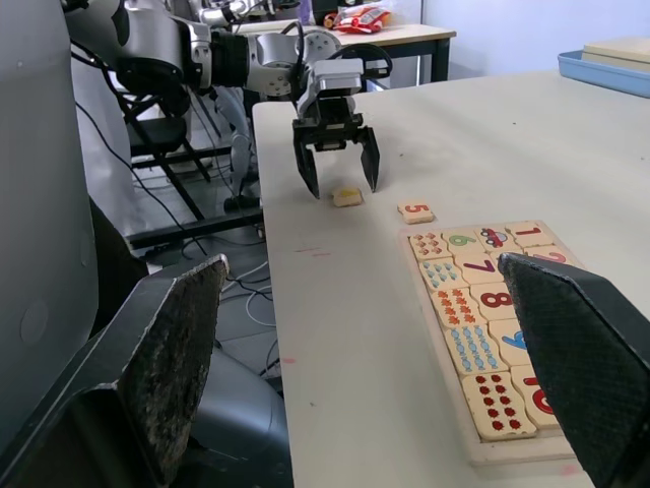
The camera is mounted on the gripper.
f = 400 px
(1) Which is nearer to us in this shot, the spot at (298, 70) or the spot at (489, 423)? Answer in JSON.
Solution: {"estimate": "spot at (489, 423)"}
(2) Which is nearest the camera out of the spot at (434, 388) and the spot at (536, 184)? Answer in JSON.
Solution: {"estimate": "spot at (434, 388)"}
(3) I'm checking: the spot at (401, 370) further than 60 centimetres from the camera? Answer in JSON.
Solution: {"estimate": false}
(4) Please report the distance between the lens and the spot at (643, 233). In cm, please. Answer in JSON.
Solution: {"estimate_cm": 31.6}
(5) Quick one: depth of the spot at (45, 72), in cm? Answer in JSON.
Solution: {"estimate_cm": 19.4}
